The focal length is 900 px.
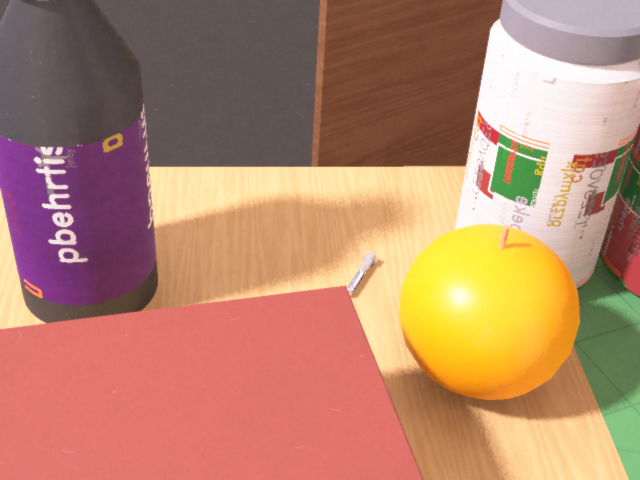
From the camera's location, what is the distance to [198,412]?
0.942 feet

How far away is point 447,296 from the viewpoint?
13.40 inches

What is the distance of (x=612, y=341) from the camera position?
0.407 meters

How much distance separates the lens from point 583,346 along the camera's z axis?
403 millimetres

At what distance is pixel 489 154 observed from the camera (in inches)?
15.26

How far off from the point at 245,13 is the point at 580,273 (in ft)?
7.275

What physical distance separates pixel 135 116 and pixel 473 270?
0.144 metres

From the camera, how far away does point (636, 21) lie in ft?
1.132

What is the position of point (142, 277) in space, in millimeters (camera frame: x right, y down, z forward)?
(-78, 17, 398)

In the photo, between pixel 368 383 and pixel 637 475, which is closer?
pixel 368 383

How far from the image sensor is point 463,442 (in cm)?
35.7

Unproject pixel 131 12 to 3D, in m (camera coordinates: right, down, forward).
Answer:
(-0.519, -0.626, 2.479)

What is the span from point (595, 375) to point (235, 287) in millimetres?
166

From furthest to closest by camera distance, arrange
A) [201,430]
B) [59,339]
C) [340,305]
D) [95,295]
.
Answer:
[95,295] > [340,305] > [59,339] > [201,430]

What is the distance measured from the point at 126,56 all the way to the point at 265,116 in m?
1.745

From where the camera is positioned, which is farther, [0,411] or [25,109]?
[25,109]

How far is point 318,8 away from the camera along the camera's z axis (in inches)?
100.77
